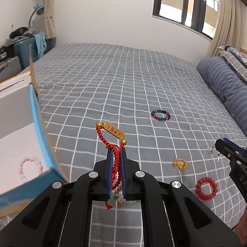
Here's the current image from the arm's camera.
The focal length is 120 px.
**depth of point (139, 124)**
About 32.4 centimetres from the camera.

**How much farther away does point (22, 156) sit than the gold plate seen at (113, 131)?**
Looks like 6.0 centimetres.

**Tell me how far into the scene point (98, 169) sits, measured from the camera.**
Estimated at 8.3 centimetres.

